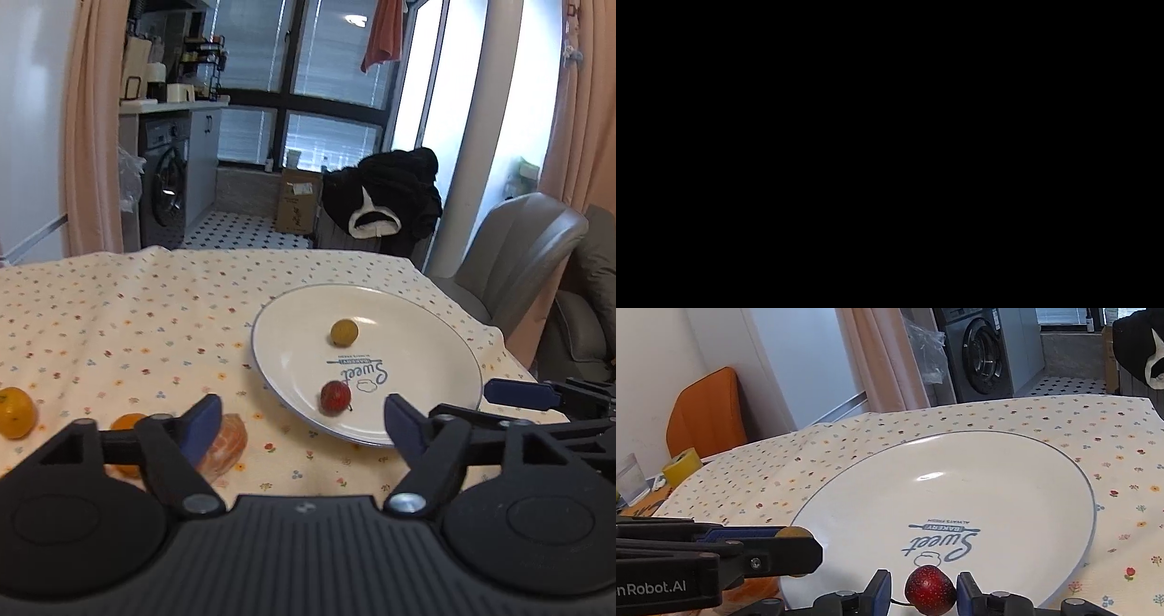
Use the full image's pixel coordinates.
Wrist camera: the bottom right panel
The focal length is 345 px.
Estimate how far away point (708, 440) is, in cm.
108.4
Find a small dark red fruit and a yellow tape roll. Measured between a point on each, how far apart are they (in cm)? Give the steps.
Small dark red fruit: at (930, 596), depth ≈ 13.4 cm
Yellow tape roll: at (682, 467), depth ≈ 51.0 cm
Gap in the image plane ≈ 45.4 cm
Depth gap = 51.0 - 13.4 = 37.6 cm
Total distance = √(gap in the image plane² + depth gap²) = √(45.4² + 37.6²) = 58.9 cm
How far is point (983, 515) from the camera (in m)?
0.246
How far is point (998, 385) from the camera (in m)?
1.950
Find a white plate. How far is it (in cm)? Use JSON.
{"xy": [962, 478], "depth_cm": 27.9}
